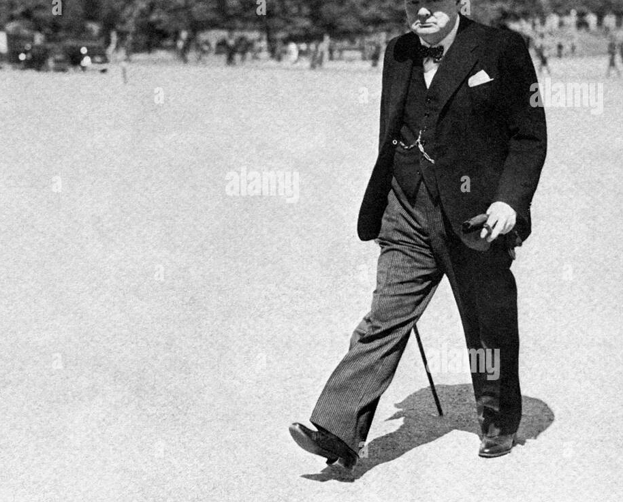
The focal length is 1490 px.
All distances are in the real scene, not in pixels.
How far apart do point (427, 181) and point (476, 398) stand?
862 millimetres

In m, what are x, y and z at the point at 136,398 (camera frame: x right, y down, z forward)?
(-0.76, 0.64, 6.51)

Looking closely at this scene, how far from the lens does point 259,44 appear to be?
4988cm

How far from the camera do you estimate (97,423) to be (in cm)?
615

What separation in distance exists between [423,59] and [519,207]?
62 cm

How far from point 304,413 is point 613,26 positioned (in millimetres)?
41504

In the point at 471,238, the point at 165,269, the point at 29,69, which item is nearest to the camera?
the point at 471,238

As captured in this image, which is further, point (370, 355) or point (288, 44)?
point (288, 44)

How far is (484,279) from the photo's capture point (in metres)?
5.32

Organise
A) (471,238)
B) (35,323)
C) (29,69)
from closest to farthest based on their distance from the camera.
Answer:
1. (471,238)
2. (35,323)
3. (29,69)

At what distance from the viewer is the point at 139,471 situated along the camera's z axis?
5.55m

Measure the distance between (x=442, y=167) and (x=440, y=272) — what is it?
0.40m

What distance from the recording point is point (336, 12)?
47.5 metres

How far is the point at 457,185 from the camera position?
5.19m

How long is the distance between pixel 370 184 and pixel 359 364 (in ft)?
2.08

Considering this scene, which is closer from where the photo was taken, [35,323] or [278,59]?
[35,323]

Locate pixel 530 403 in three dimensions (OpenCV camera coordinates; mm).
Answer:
(914, 638, 6300)

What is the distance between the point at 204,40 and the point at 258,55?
3.04 meters

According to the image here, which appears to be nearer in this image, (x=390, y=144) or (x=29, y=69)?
(x=390, y=144)

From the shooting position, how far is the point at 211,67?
44559mm

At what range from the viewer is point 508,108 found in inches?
206

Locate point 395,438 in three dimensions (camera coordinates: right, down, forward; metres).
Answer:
(0.33, 0.73, 5.83)

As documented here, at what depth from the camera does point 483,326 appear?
5.37 metres
